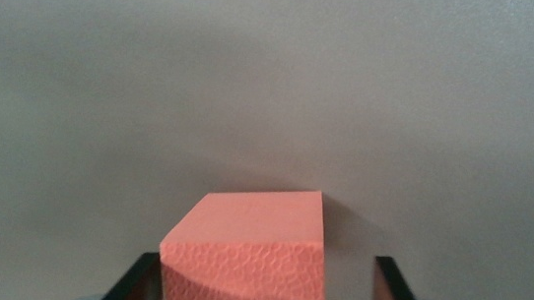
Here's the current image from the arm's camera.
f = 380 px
How far do the fingertips need to slide left or right to match up with the orange block at (245, 276) (millimetres)?
left 5 mm
In the wrist-mounted camera's picture, how far above or below the tool's aim does the orange block at (245, 276) appear (millimetres)?
up 17 mm
Estimate how far from the lens the orange block at (245, 276) is.
a) 128 mm
b) 205 mm
a
